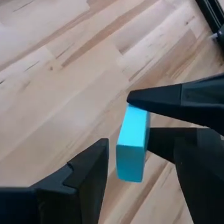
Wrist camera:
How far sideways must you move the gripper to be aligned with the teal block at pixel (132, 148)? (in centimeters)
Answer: 0.7 cm left
